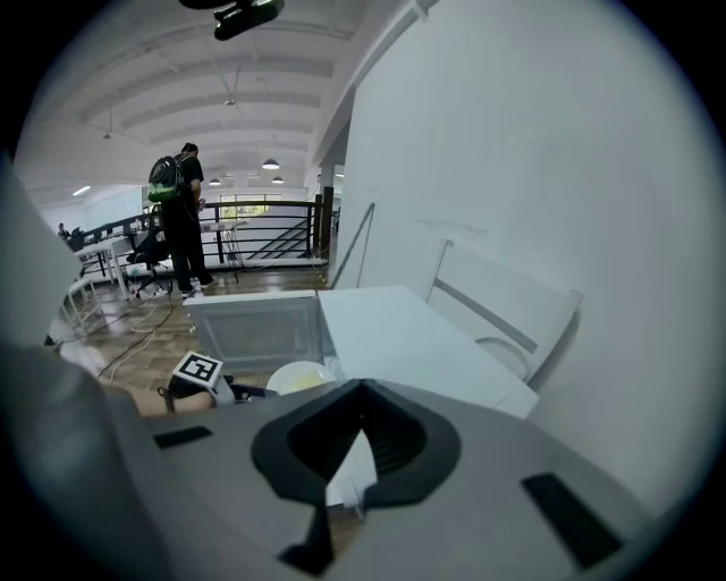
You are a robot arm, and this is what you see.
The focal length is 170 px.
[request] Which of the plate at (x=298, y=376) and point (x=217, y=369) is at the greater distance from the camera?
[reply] The plate at (x=298, y=376) is more distant.
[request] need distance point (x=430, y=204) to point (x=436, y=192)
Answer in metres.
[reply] It comes to 0.043 m.
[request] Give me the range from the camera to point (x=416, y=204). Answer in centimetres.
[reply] It's roughly 55.6 cm from the lens.
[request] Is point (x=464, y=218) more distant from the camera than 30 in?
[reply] no
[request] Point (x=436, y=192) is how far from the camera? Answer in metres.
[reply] 0.470 m.
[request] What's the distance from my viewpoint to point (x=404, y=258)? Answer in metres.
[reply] 0.650 m from the camera.
